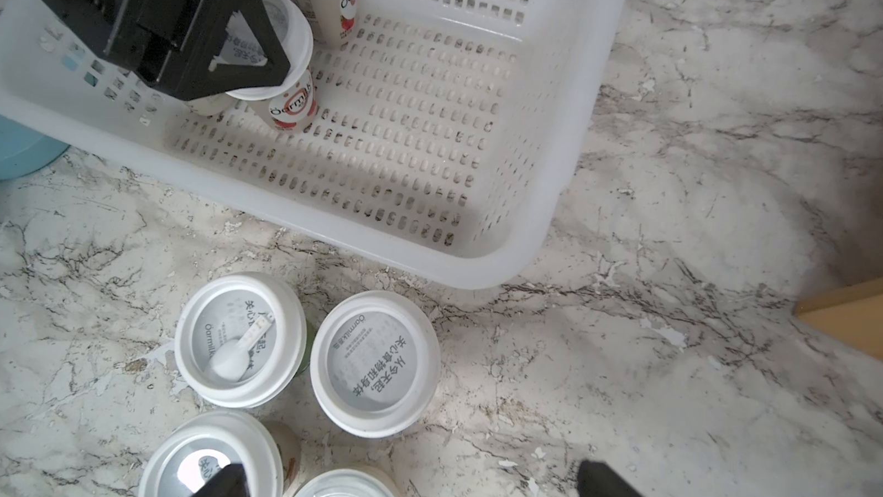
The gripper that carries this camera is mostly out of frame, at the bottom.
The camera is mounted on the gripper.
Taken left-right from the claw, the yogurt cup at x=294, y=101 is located 83 millimeters to the left.
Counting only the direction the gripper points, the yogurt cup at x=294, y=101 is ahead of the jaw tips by 234 millimeters.
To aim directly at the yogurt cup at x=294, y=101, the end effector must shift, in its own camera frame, up.
